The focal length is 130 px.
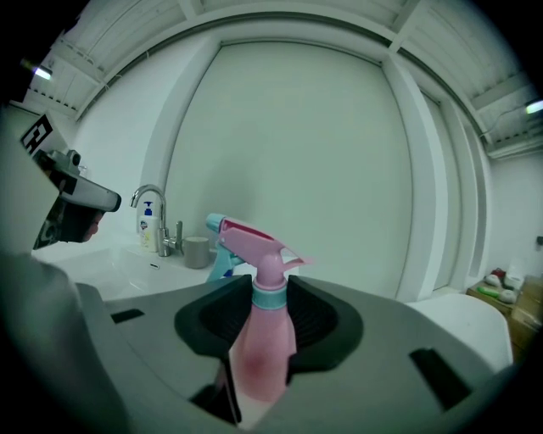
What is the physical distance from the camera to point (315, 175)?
1.935 ft

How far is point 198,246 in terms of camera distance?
1.196 feet

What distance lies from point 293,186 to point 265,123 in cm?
37.7

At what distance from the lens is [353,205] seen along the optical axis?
58.7cm

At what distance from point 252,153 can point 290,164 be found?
197mm

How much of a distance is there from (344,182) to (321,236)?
0.297 metres

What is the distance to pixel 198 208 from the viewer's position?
59.5cm

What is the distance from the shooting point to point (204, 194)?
0.596 metres

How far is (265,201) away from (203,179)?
0.341 metres

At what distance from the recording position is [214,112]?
1.975ft

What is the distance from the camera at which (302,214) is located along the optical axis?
590 millimetres

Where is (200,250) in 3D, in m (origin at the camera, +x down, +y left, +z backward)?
(0.114, 0.226, -0.367)

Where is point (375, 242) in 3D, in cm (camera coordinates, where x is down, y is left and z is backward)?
(15.1, -56.5, -58.4)

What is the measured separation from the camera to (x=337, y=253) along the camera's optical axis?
588mm
